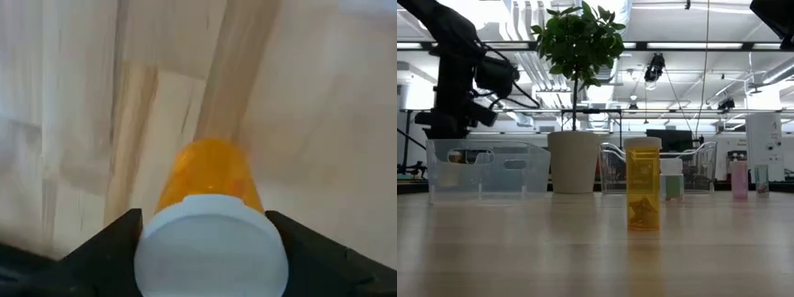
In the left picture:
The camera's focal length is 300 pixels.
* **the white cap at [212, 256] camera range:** 7.9 cm
